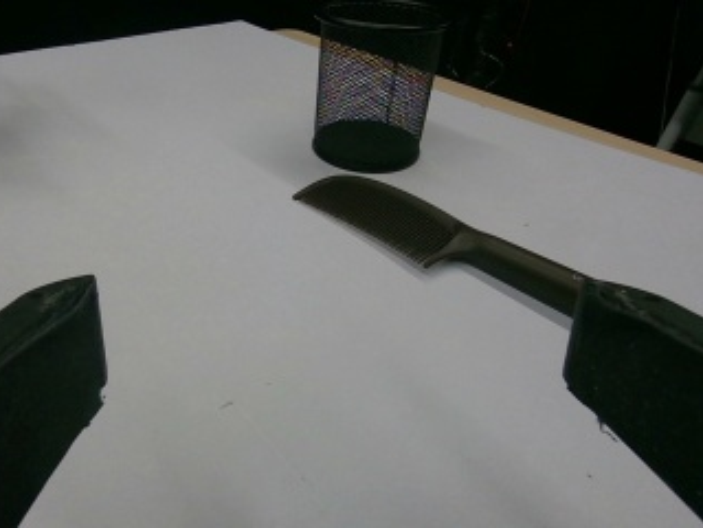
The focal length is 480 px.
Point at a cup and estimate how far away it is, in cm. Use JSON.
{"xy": [381, 36], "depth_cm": 28.6}
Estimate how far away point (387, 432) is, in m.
0.184
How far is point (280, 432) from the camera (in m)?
0.183
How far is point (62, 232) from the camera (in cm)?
27.8
